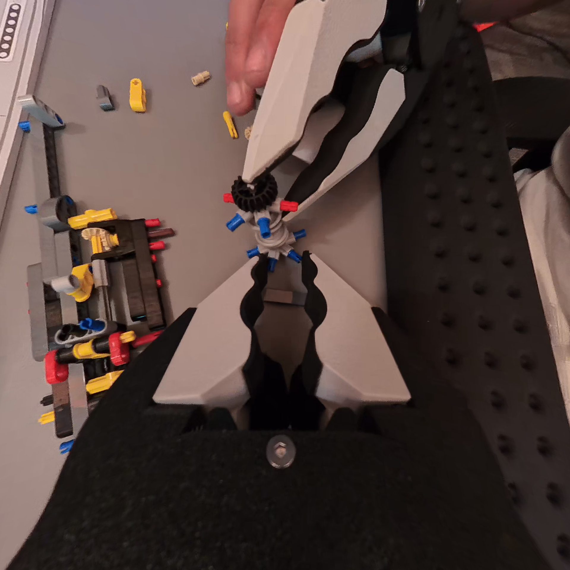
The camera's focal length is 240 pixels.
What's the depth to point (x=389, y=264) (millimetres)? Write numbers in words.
One hundred sixty-one millimetres.
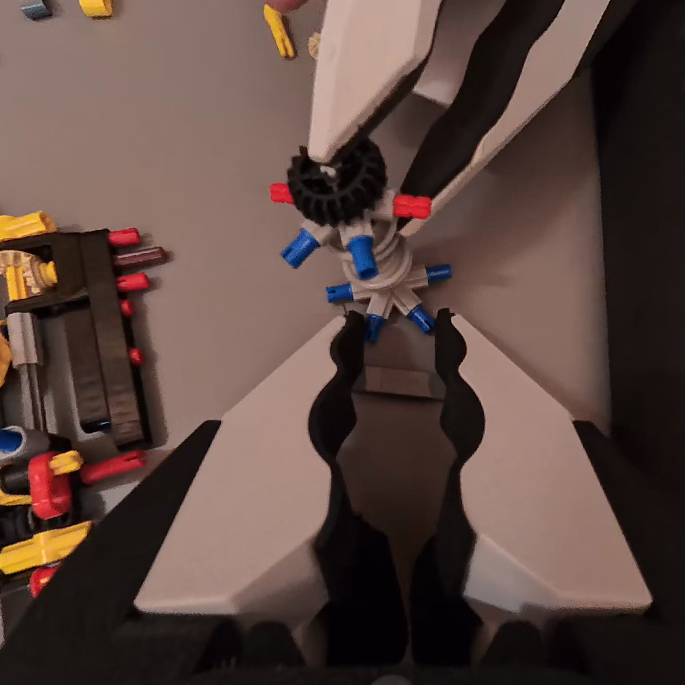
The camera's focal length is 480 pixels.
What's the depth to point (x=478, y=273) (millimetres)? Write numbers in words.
One hundred fifty-six millimetres.
